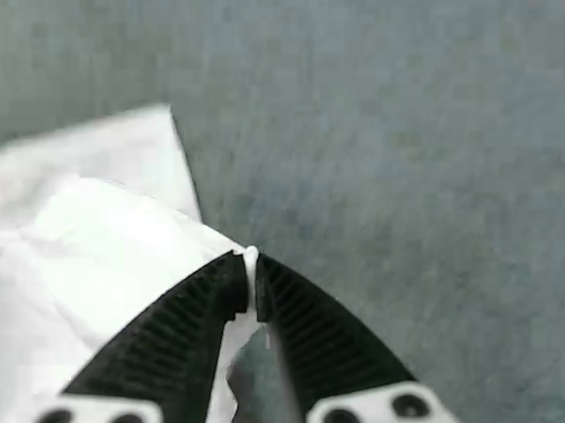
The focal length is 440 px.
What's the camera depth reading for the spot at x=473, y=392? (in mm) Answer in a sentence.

It's roughly 289 millimetres from the lens.

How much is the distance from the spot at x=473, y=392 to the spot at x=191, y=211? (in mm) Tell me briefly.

roughly 214 millimetres

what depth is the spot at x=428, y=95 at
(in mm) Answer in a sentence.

I'd say 329 millimetres.

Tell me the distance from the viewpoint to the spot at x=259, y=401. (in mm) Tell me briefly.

264 millimetres from the camera.

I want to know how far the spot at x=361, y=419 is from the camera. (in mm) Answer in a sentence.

That's 75 millimetres.

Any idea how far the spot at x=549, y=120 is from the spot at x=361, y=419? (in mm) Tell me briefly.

Approximately 346 millimetres.

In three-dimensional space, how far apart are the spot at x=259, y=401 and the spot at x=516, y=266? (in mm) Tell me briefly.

Just about 197 millimetres.

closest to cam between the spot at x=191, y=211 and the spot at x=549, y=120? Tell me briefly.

The spot at x=191, y=211, I think.

